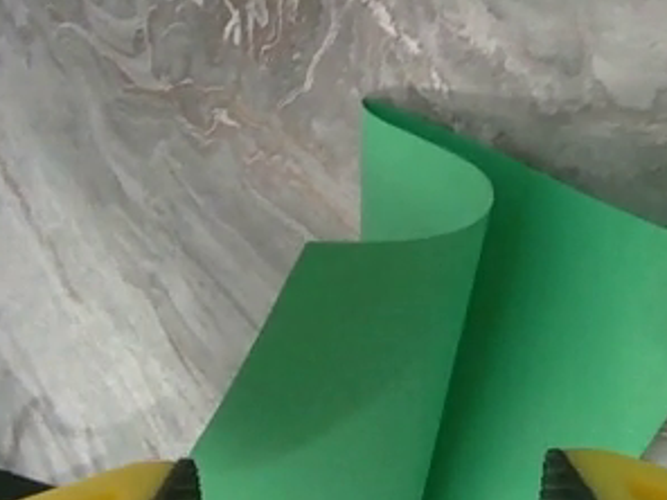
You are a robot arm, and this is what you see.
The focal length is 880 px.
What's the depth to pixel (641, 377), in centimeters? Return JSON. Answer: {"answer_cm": 11.7}
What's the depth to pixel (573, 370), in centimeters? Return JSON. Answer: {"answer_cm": 12.6}
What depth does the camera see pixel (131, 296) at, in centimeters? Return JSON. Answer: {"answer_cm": 28.7}
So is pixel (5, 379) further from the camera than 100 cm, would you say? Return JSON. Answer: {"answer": false}
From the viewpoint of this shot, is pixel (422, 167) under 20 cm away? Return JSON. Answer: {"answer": true}
